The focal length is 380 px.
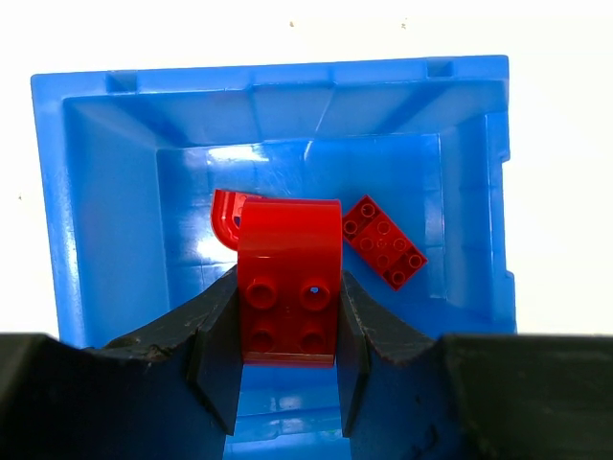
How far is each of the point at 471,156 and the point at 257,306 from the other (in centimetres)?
18.6

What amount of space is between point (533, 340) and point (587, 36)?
0.35 meters

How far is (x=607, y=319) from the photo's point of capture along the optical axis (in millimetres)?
294

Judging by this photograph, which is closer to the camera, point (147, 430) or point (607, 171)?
point (147, 430)

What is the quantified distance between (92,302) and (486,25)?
1.029ft

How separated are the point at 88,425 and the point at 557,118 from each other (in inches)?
13.45

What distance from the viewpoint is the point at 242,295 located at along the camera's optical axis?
122mm

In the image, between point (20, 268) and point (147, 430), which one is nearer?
point (147, 430)

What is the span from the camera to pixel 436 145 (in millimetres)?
273

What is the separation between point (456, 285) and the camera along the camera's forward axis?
26.9cm

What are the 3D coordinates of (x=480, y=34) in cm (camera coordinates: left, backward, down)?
(-12.9, -27.6, -14.8)

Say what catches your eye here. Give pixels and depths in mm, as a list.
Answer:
- red brick [288, 292]: 120 mm

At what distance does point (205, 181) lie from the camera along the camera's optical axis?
26.4 cm

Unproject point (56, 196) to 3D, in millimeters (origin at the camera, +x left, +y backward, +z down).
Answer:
(105, -156, -15)

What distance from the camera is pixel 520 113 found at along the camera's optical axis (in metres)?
0.28

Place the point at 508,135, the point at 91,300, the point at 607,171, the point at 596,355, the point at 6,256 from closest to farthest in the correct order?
the point at 596,355
the point at 91,300
the point at 508,135
the point at 6,256
the point at 607,171

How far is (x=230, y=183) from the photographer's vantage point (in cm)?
26.5

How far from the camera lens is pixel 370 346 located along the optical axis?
7.4 centimetres
